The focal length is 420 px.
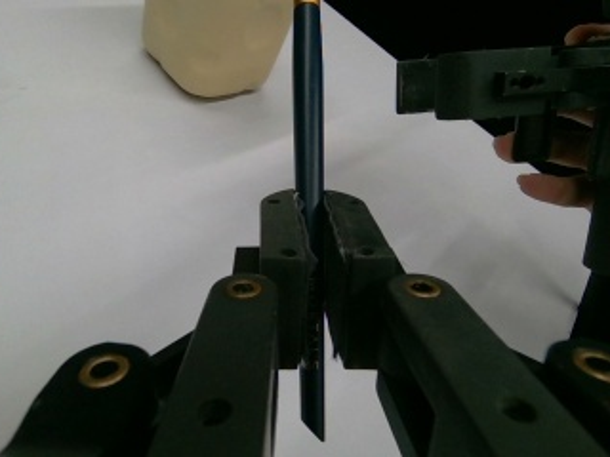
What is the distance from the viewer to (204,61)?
27.4 centimetres

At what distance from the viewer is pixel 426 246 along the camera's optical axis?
31.2 centimetres

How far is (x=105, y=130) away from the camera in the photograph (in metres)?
0.249

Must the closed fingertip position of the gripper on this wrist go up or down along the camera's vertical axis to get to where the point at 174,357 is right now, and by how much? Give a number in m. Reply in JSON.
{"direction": "down", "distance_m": 0.026}

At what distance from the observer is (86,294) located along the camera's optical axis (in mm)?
184

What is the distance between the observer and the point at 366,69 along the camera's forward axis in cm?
46.7

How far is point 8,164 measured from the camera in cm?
20.7

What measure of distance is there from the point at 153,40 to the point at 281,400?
0.255m

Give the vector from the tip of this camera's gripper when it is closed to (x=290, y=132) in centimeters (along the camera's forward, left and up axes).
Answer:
(22.2, 1.1, 7.2)

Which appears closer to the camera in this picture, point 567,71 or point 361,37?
point 567,71

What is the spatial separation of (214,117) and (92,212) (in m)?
0.125

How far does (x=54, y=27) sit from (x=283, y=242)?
0.307 metres

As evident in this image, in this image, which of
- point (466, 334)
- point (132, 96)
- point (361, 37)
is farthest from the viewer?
point (361, 37)

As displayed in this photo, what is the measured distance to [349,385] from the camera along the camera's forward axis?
0.702 feet

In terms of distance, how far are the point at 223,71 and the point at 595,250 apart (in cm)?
24.9

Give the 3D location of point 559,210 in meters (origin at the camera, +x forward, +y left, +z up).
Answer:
(0.451, -0.270, 0.019)

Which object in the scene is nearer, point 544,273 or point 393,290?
point 393,290

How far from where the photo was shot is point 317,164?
4.10 inches

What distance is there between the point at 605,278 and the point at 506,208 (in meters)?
0.099

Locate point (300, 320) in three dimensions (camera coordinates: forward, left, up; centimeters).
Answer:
(8.2, 0.1, -1.8)

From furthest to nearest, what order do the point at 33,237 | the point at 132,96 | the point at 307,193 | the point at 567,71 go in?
the point at 132,96 → the point at 33,237 → the point at 567,71 → the point at 307,193

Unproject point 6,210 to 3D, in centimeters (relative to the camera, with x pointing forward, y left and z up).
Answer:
(19.2, 14.4, 0.9)

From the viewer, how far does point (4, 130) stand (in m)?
0.218

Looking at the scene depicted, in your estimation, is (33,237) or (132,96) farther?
(132,96)

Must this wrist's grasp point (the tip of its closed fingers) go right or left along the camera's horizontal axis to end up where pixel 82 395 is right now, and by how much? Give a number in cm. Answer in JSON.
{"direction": "left", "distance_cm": 2.8}

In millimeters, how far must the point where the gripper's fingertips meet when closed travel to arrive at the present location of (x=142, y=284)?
125

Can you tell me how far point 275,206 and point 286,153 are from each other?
0.702 feet
